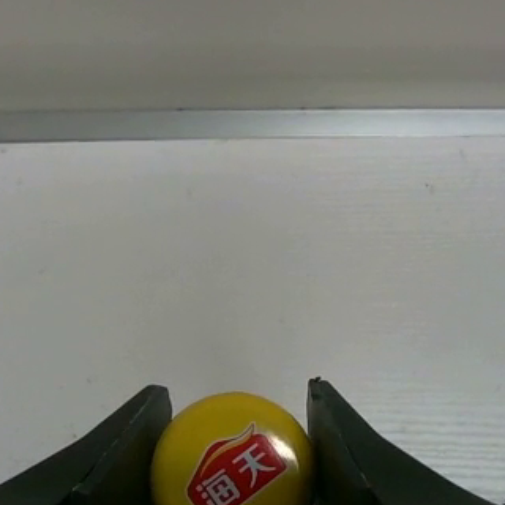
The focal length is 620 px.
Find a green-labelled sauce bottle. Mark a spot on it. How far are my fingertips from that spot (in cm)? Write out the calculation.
Where the fingertips would meet: at (237, 400), depth: about 14.9 cm
Green-labelled sauce bottle: at (232, 477), depth: about 11.6 cm
Ahead = object depth - fingertip depth = 11.6 - 14.9 = -3.3 cm
Right of the fingertips: about 0.0 cm
Down from the fingertips: about 1.0 cm
Straight-line distance = sqrt(ahead^2 + right^2 + down^2) = sqrt((-3.3)^2 + 0.0^2 + 1.0^2) = 3.4 cm
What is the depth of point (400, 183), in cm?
34.9
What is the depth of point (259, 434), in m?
0.12
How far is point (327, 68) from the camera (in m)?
0.35
